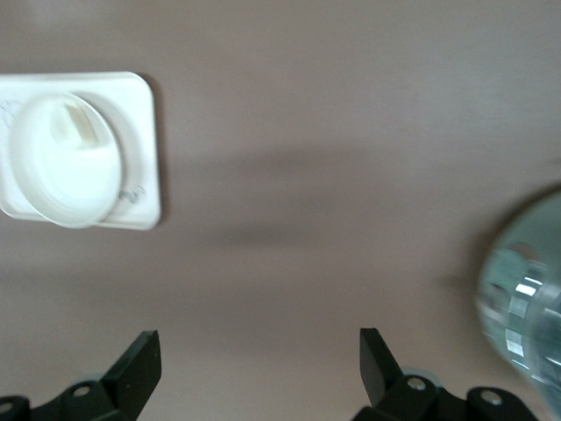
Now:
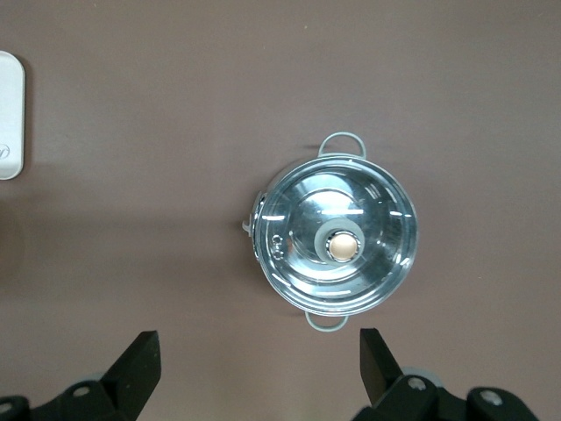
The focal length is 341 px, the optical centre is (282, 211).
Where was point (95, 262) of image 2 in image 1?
[250, 323]
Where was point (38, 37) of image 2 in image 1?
[163, 44]
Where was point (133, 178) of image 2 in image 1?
[293, 220]
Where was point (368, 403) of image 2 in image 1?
on the gripper
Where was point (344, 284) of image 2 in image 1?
out of view
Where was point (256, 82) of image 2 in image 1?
[484, 62]
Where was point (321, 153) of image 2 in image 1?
out of view
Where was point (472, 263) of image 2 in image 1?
out of view
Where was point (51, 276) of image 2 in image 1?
[202, 336]
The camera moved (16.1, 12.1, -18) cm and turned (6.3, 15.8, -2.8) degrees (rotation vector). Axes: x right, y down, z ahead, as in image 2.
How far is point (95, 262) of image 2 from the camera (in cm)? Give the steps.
In image 1: (250, 323)
Lens distortion: small
Without the rotation = (250, 323) rotated by (-6.3, -15.8, 2.8) degrees = (139, 372)
Parallax in y = 372 − 262 = 110 px
Pixels from centre = 372 − 211 = 161 px
Depth = (focal length × move down − pixels from centre × move ahead) / parallax = (341 × 12.1 − 161 × (-18)) / 110 = (4126.1 − (-2898)) / 110 = 7024.1 / 110 = 63.9 cm
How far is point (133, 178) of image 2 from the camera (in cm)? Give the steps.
In image 1: (293, 220)
Lens distortion: small
Without the rotation = (293, 220) rotated by (-6.3, -15.8, 2.8) degrees = (195, 257)
Parallax in y = 257 − 178 = 79 px
Pixels from centre = 257 − 211 = 46 px
Depth = (focal length × move down − pixels from centre × move ahead) / parallax = (341 × 12.1 − 46 × (-18)) / 79 = (4126.1 − (-828)) / 79 = 4954.1 / 79 = 62.7 cm
